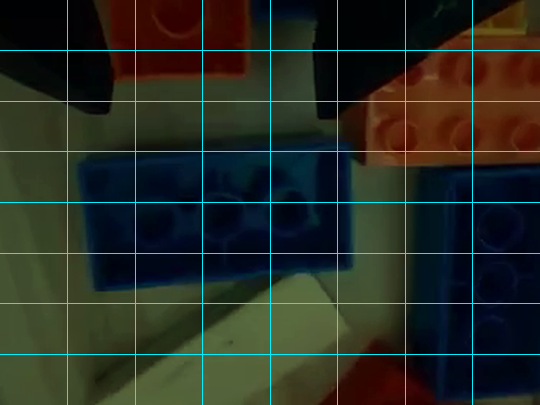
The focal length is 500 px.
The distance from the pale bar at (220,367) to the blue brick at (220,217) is 4.3 centimetres.
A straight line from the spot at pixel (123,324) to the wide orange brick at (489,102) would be 11.7 centimetres long.
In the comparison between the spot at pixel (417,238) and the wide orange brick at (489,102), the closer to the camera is the wide orange brick at (489,102).
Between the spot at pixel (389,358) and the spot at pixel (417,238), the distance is 3.6 centimetres.
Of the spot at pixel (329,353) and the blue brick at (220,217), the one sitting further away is the spot at pixel (329,353).
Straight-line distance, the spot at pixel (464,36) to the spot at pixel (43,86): 9.3 centimetres.
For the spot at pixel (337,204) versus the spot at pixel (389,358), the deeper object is the spot at pixel (389,358).
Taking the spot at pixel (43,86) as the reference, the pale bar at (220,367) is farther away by 4.9 centimetres.
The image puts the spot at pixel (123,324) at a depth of 14.7 centimetres.
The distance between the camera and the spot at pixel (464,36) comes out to 11.6 centimetres.
